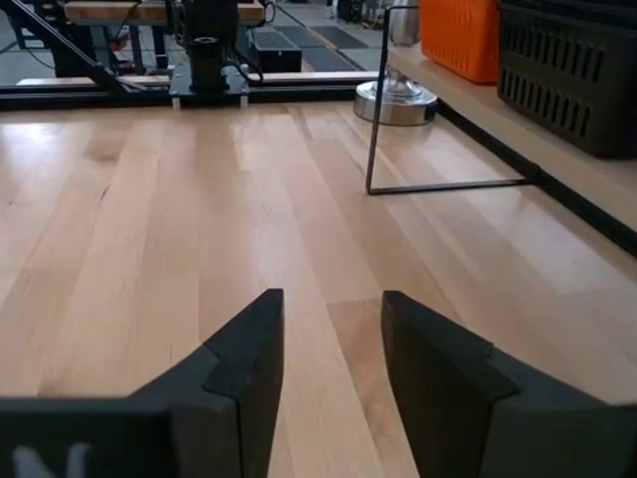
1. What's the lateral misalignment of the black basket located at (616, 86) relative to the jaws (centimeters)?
12.4 centimeters right, roughly.
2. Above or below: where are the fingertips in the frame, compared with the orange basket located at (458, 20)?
In the frame, the fingertips are below the orange basket located at (458, 20).
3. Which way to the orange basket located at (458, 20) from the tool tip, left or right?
Right, that's it.
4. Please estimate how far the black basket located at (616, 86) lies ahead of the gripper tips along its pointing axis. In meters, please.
Estimated 0.095 meters.
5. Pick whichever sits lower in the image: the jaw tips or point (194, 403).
Point (194, 403) is lower in the image.
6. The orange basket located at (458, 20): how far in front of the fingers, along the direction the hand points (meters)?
Around 0.252 meters forward.
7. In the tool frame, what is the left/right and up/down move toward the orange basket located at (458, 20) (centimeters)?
Go 10.9 centimeters right and 9.6 centimeters up.
